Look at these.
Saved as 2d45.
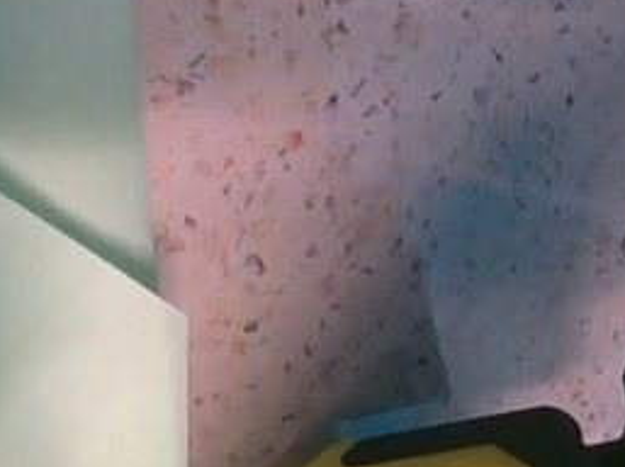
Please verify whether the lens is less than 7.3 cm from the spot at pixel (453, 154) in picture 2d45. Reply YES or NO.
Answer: NO.
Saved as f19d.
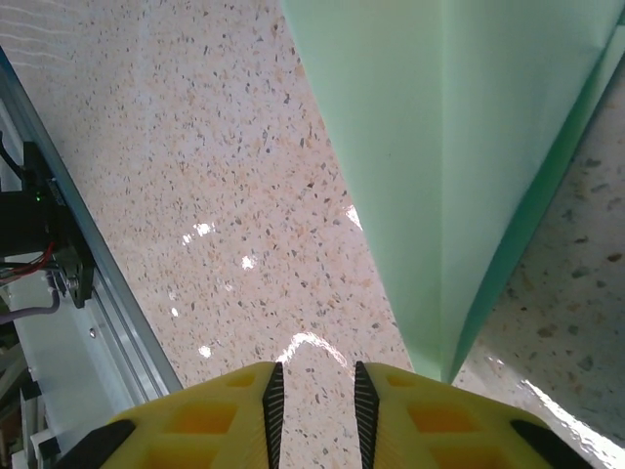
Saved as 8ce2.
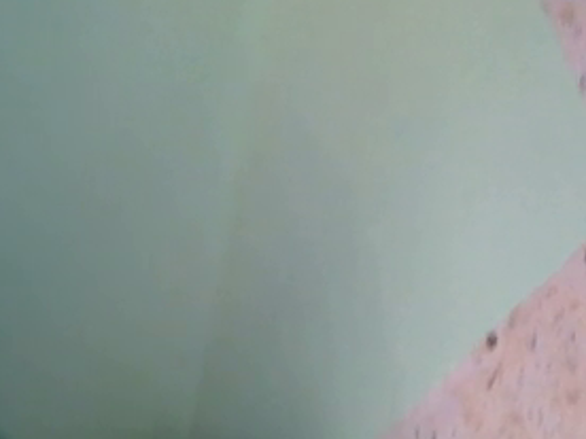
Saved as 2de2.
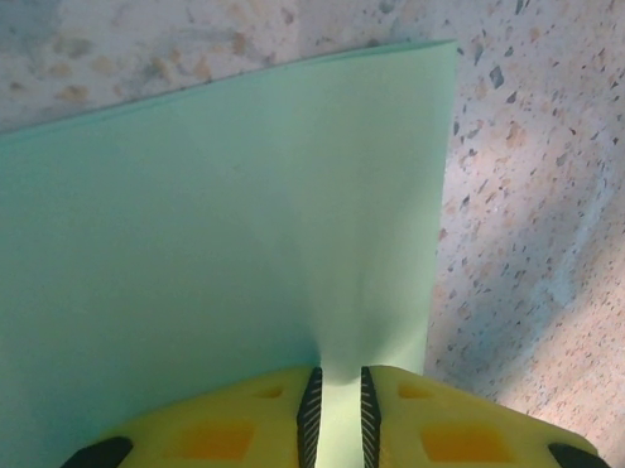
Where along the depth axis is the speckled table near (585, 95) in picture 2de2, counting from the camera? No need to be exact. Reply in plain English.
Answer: The depth of the speckled table near (585, 95) in picture 2de2 is 11 cm.
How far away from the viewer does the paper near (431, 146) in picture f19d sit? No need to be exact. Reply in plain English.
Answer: Looking through the camera, the paper near (431, 146) in picture f19d is about 10 cm away.
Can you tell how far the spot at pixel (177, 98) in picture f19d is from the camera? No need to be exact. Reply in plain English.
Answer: The image puts the spot at pixel (177, 98) in picture f19d at a depth of 19 cm.
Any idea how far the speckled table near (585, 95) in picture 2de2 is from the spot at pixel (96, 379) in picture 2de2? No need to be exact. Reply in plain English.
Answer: From the speckled table near (585, 95) in picture 2de2 to the spot at pixel (96, 379) in picture 2de2 it is 11 cm.
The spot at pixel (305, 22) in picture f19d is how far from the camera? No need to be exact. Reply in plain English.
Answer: The depth of the spot at pixel (305, 22) in picture f19d is 13 cm.
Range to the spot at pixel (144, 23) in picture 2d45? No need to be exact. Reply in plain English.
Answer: The spot at pixel (144, 23) in picture 2d45 is at a depth of 12 cm.
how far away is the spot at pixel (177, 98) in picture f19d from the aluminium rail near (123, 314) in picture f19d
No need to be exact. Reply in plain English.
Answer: Straight-line distance, the aluminium rail near (123, 314) in picture f19d to the spot at pixel (177, 98) in picture f19d: 20 cm.
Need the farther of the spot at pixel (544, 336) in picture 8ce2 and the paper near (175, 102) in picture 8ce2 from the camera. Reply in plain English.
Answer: Of the spot at pixel (544, 336) in picture 8ce2 and the paper near (175, 102) in picture 8ce2, the more distant from the viewpoint is the spot at pixel (544, 336) in picture 8ce2.
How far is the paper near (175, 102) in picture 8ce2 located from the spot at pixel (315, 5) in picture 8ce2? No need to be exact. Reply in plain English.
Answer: The distance from the paper near (175, 102) in picture 8ce2 to the spot at pixel (315, 5) in picture 8ce2 is 2 cm.
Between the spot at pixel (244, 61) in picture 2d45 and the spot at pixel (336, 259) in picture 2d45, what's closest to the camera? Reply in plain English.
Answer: Depth-wise, of the spot at pixel (244, 61) in picture 2d45 and the spot at pixel (336, 259) in picture 2d45, the nearer is the spot at pixel (244, 61) in picture 2d45.
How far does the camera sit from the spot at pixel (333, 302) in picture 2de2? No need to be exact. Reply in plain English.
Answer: The spot at pixel (333, 302) in picture 2de2 has a depth from the camera of 9 cm.
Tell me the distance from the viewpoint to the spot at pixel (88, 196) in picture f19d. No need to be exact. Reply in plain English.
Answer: The camera is separated from the spot at pixel (88, 196) in picture f19d by 32 cm.
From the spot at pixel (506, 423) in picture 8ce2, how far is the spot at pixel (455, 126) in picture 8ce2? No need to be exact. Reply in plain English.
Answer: As the crow flies, the spot at pixel (506, 423) in picture 8ce2 to the spot at pixel (455, 126) in picture 8ce2 is 4 cm.
